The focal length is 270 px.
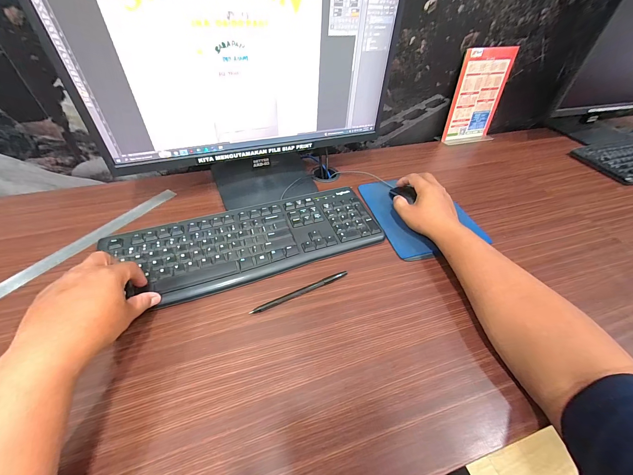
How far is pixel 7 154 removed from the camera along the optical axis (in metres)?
0.49

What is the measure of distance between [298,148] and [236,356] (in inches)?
15.21

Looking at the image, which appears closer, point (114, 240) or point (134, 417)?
point (134, 417)

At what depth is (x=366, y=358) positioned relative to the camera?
330 millimetres

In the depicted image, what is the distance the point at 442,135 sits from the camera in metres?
0.74

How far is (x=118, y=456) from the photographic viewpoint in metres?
0.26

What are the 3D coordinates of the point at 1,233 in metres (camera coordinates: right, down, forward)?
(-0.542, -0.007, 0.466)

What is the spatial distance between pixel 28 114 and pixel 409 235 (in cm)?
68.5

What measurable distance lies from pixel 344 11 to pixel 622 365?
549mm

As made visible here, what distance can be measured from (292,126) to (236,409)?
0.45 meters

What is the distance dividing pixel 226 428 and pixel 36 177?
619 millimetres

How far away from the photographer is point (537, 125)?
2.710ft

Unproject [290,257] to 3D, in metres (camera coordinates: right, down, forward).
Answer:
(-0.041, 0.032, 0.419)

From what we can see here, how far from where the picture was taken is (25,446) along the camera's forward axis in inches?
7.65

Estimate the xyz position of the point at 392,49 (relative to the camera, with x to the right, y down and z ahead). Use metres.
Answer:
(0.133, -0.331, 0.477)

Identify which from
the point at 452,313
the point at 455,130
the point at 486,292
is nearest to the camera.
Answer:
the point at 486,292

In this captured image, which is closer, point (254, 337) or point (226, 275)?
point (254, 337)

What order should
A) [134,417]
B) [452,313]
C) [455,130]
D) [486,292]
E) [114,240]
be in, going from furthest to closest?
[455,130]
[114,240]
[452,313]
[486,292]
[134,417]

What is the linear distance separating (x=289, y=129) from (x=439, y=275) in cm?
36.5

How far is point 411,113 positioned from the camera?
27.38 inches

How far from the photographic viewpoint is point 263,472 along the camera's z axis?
256 millimetres

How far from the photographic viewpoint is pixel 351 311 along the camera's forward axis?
37.3cm

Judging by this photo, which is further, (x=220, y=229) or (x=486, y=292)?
(x=220, y=229)
